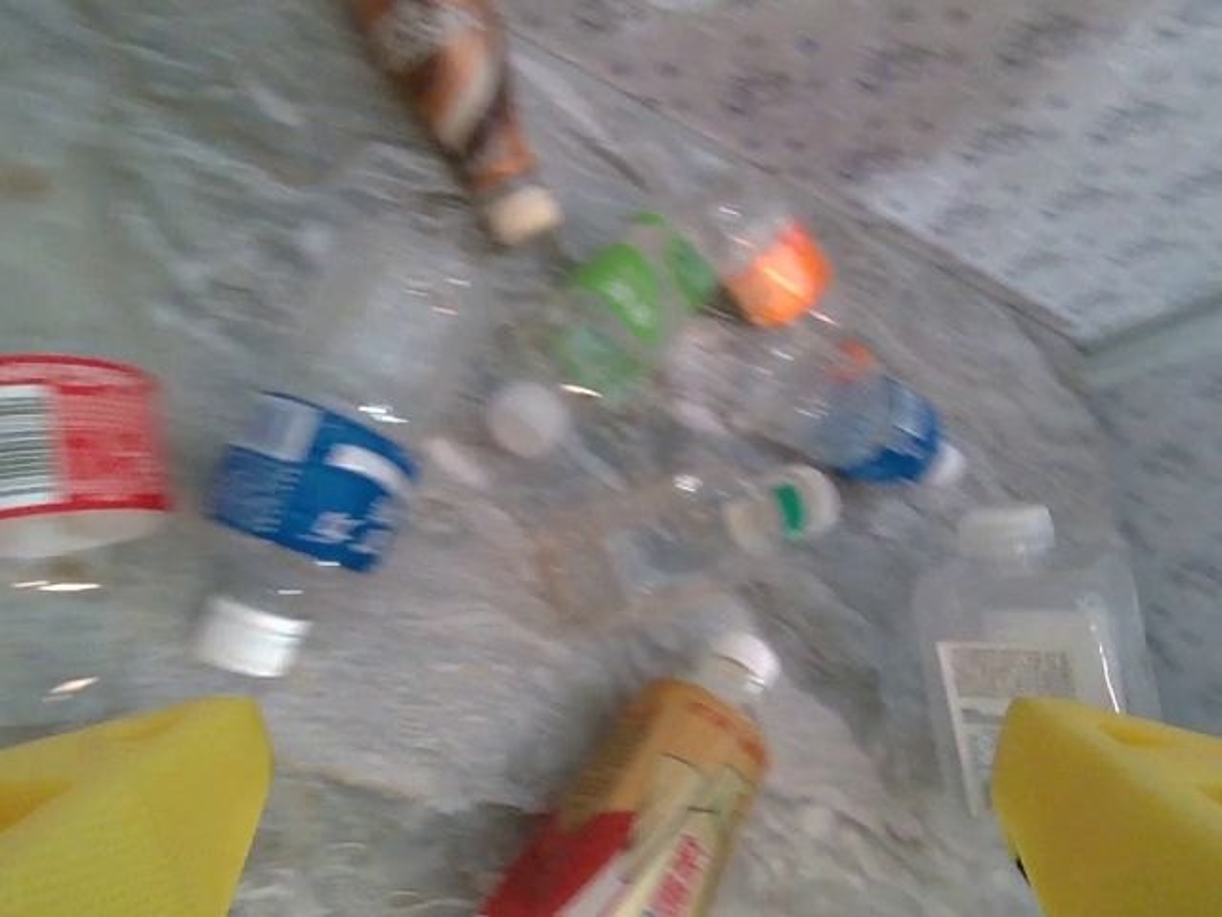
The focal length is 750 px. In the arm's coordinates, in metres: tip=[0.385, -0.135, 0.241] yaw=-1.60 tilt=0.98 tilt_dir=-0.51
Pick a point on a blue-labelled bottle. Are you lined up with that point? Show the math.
Blue-labelled bottle: at (319, 467)
Spot straight below the gripper: (276, 751)
Gap right in the image ≈ -0.012 m (measured parallel to the ground, though from here the point appears right of the landing spot)
Gap up in the image ≈ 0.085 m
Image right, in the arm's axes = (cos(yaw), sin(yaw)) = (cos(-1.60), sin(-1.60)) = (-0.029, -1.000)
Image up, in the arm's axes = (-sin(yaw), cos(yaw)) = (1.000, -0.029)
Move = gap right × image right + gap up × image up = -0.012 × (-0.029, -1.000) + 0.085 × (1.000, -0.029) = (0.085, 0.010) m
New position = tip + move = (0.385, -0.135) + (0.085, 0.010) = (0.470, -0.125) m
Length of the move = √(0.085² + 0.010²) = 0.086 m
Lined up (within 0.02 m)? 0.086 ≥ 0.02, so no
